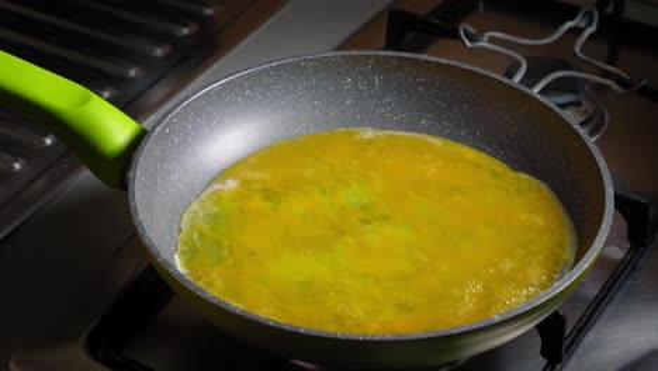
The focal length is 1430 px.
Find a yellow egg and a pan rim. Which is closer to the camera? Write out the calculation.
Yellow egg: at (374, 232), depth: about 77.4 cm
Pan rim: at (381, 337), depth: about 65.2 cm
Comparison: 65.2 < 77.4
Closer to the camera: pan rim
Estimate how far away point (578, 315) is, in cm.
76.7
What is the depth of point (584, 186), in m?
0.784
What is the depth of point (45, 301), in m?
0.778
